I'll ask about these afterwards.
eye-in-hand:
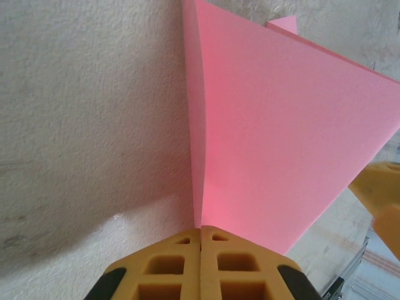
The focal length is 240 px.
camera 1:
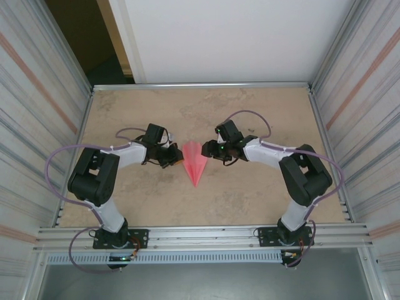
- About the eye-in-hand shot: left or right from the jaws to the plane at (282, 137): Right
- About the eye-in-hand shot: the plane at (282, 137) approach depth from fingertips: 0.050 m
